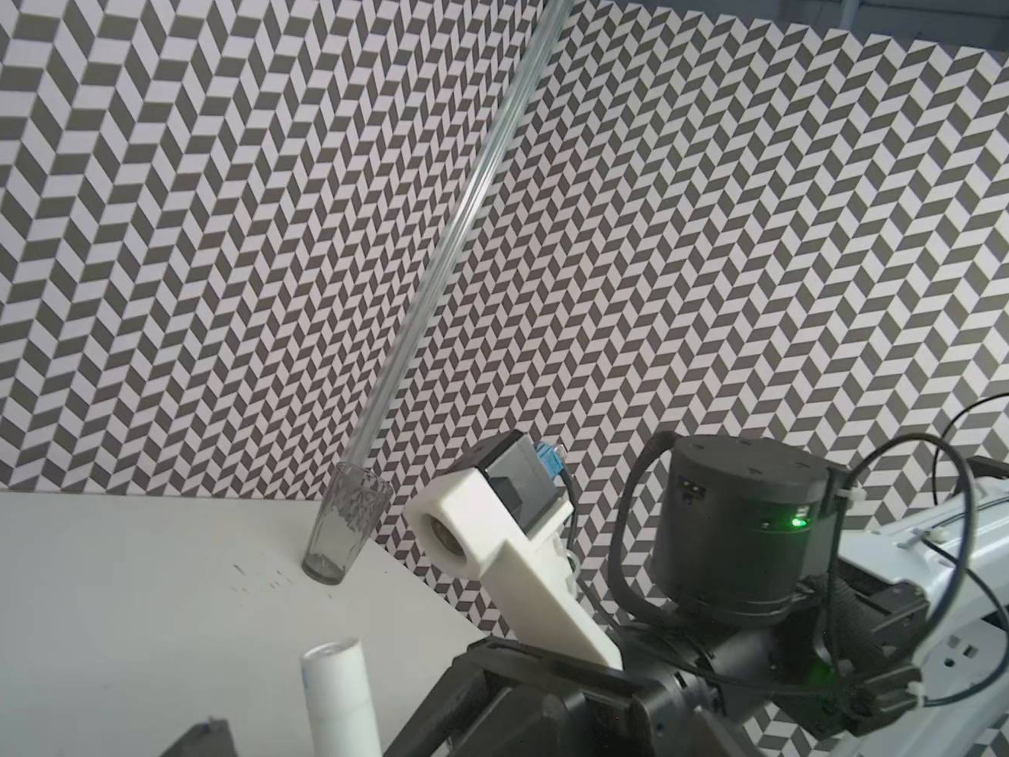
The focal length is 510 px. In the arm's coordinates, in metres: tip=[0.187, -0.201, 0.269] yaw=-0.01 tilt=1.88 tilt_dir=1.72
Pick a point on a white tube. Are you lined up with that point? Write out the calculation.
White tube: at (335, 678)
Where the gripper would land, going straight down: below the picture
Offset right in the picture ~ -0.020 m
Offset up in the picture ~ 0.053 m
Picture right, in the arm's axes = (cos(yaw), sin(yaw)) = (cos(-0.01), sin(-0.01)) = (1.000, -0.010)
Picture up, in the arm's axes = (-sin(yaw), cos(yaw)) = (0.010, 1.000)
Move = offset right * picture right + offset up * picture up = -0.020 * (1.000, -0.010) + 0.053 * (0.010, 1.000) = (-0.019, 0.053) m
Target = tip + move = (0.187, -0.201) + (-0.019, 0.053) = (0.168, -0.148) m
Distance to move = sqrt((-0.019)**2 + 0.053**2) = 0.056 m
Lined up (within 0.02 m)? 0.056 >= 0.02, so no
